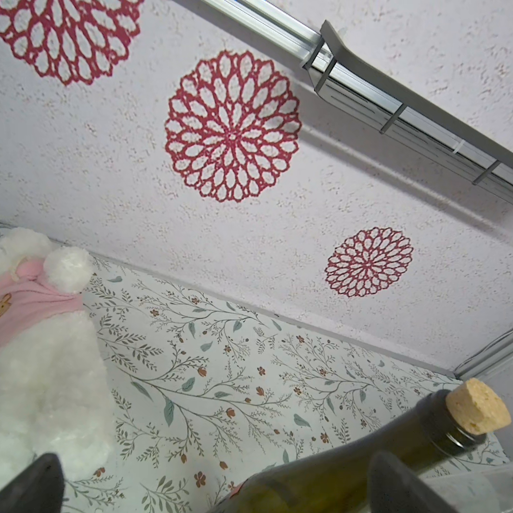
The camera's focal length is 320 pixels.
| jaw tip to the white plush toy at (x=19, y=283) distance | 36cm |
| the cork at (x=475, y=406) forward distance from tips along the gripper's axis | 5cm |
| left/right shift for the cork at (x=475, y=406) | 12cm to the right |
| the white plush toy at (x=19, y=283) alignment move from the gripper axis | 23cm to the left and 8cm down |
